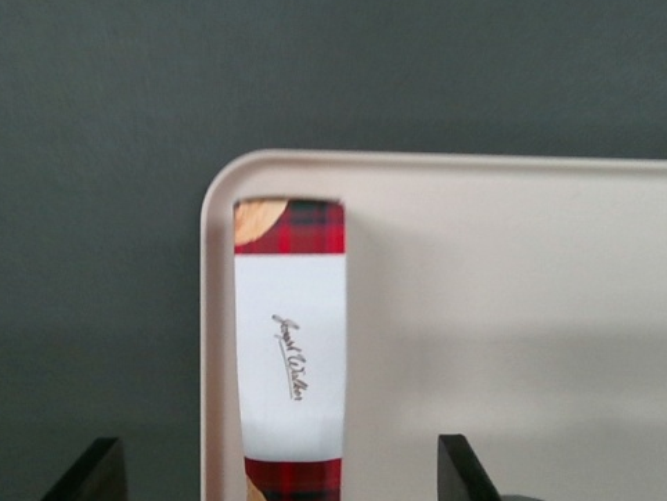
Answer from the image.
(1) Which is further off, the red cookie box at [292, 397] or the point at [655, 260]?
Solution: The point at [655, 260], it's more distant.
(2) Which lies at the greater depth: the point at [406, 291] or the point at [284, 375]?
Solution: It's the point at [406, 291].
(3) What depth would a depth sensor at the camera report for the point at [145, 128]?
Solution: 252 millimetres or so.
